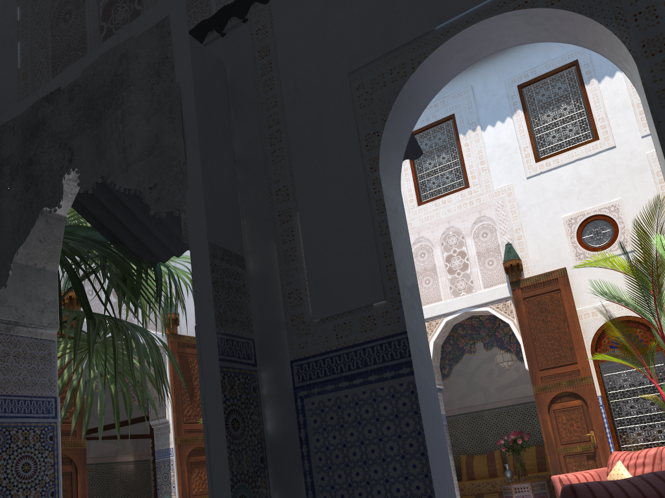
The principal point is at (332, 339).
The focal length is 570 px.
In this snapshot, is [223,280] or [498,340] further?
[498,340]

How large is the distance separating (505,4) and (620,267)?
3.96 metres

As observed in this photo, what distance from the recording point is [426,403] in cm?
148

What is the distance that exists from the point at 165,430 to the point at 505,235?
4231 mm

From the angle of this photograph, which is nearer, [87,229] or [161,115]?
[161,115]

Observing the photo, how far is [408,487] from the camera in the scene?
158cm

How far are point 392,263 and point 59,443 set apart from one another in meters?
1.64

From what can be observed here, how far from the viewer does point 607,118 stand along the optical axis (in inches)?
230

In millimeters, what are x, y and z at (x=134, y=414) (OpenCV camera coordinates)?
(-3158, 1215, 9085)

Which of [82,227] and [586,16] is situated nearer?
[586,16]

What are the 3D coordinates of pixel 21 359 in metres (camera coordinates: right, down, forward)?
(-1.28, 0.09, 2.34)

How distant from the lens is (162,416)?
19.8 ft

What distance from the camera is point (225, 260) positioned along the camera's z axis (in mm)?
1887

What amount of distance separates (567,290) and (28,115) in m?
5.03

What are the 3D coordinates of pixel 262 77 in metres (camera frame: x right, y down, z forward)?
(-0.25, -0.95, 2.06)

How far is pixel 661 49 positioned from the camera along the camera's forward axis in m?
1.39

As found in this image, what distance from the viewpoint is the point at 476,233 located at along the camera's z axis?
21.0 feet

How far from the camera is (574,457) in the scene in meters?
5.55

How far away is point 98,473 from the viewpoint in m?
8.29

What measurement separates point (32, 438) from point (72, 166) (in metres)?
1.09

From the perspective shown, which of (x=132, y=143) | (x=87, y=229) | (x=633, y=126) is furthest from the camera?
(x=633, y=126)

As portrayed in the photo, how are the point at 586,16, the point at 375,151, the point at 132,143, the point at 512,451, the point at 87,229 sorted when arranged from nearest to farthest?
the point at 586,16
the point at 375,151
the point at 132,143
the point at 87,229
the point at 512,451

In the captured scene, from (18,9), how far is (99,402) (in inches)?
102
